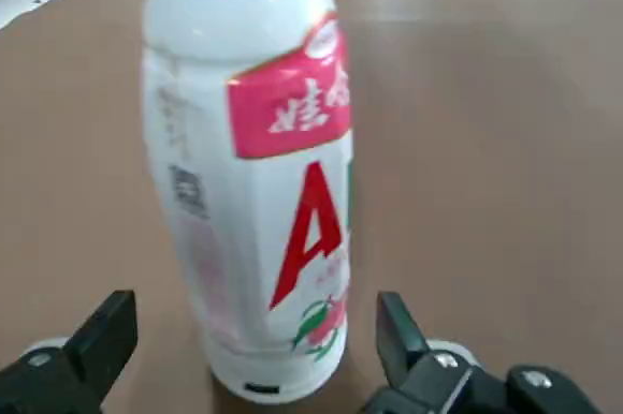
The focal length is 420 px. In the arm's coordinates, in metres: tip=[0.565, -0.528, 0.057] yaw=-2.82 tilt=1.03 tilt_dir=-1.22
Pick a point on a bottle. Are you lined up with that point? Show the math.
Bottle: at (247, 100)
Spot straight below the gripper: (271, 370)
Error right in the picture ≈ 0.007 m, ignoring height (the point only appears left of the landing spot because of the viewpoint)
Error up in the picture ≈ -0.014 m, ignoring height (the point only appears above the landing spot because of the viewpoint)
Picture right, in the arm's axes = (cos(yaw), sin(yaw)) = (cos(-2.82), sin(-2.82)) = (-0.949, -0.316)
Picture up, in the arm's axes = (-sin(yaw), cos(yaw)) = (0.316, -0.949)
Move = error right × picture right + error up × picture up = 0.007 × (-0.949, -0.316) + (-0.014) × (0.316, -0.949) = (-0.011, 0.011) m
Target = tip + move = (0.565, -0.528) + (-0.011, 0.011) = (0.554, -0.517) m
Length of the move = √((-0.011)² + 0.011²) = 0.016 m
Lined up (within 0.02 m)? 0.016 < 0.02, so yes
